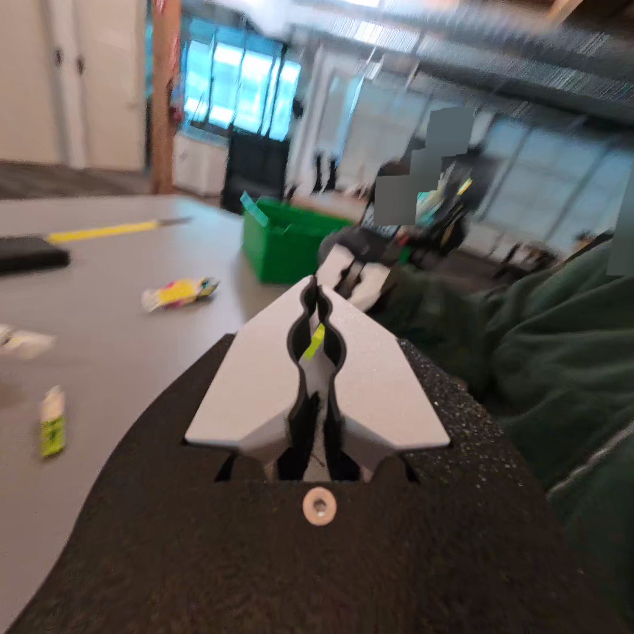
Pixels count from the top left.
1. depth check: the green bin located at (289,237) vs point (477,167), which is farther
point (477,167)
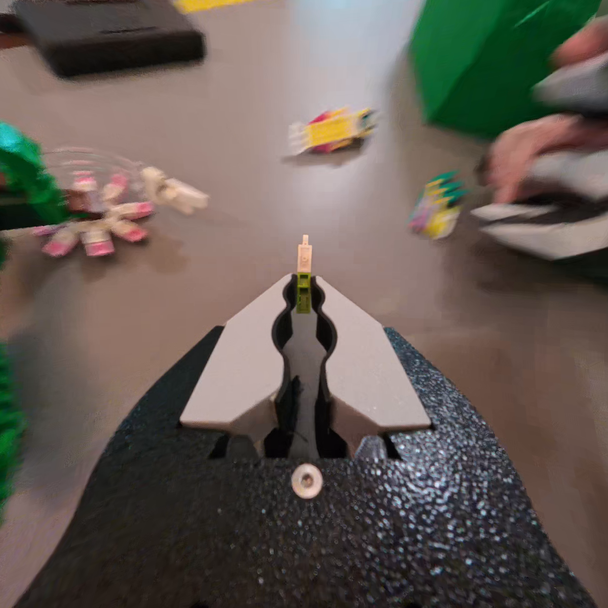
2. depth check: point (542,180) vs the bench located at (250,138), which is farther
bench located at (250,138)
